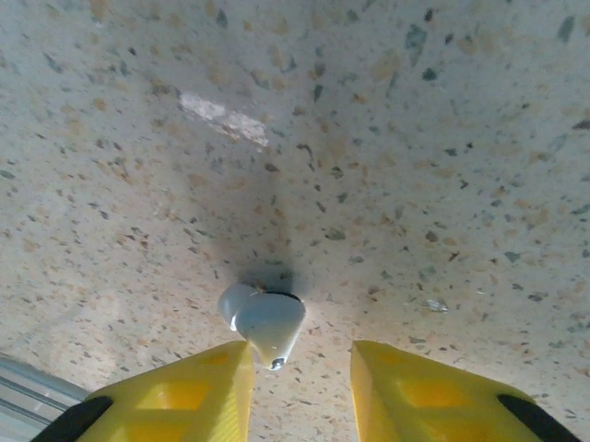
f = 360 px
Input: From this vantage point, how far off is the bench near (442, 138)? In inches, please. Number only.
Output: 2.5
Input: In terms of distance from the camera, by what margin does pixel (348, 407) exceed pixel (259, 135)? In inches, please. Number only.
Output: 1.8
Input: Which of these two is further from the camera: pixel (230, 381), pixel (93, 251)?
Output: pixel (93, 251)
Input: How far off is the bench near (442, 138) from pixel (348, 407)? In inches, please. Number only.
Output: 3.7
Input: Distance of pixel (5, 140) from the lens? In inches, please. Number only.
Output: 3.6
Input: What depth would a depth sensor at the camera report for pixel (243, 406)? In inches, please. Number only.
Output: 3.1
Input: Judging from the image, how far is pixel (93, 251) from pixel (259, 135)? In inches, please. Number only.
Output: 2.7
